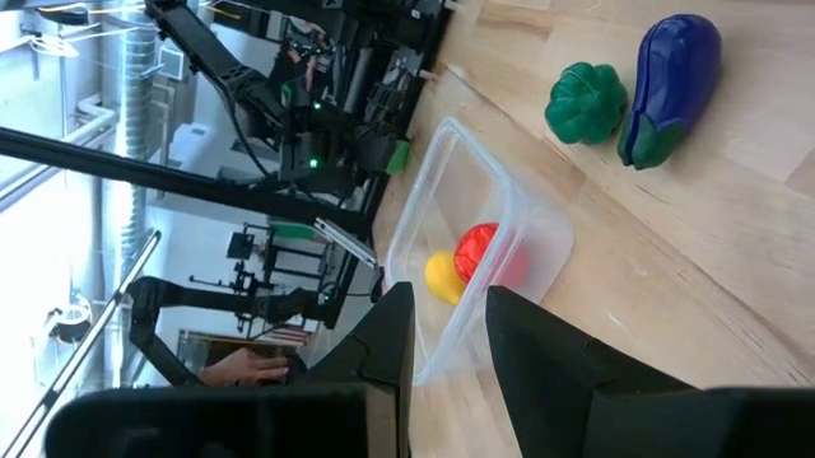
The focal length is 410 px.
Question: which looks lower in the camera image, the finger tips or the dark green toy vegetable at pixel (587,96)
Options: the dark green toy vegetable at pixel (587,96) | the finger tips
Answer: the finger tips

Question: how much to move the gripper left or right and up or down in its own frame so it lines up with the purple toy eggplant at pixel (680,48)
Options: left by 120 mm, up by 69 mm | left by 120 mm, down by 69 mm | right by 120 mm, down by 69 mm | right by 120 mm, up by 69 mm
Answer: right by 120 mm, up by 69 mm

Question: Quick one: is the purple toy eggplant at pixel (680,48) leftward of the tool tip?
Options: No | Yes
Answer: No

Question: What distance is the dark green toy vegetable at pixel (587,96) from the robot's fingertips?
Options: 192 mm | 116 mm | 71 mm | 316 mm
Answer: 192 mm

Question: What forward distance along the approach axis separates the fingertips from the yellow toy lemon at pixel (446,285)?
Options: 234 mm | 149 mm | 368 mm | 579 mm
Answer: 234 mm

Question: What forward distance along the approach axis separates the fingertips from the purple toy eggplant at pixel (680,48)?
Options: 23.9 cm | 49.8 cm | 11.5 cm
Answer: 11.5 cm

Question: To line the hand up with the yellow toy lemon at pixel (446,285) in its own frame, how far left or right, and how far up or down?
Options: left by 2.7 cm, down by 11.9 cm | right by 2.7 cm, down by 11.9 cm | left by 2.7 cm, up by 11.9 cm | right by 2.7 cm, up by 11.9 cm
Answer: right by 2.7 cm, down by 11.9 cm

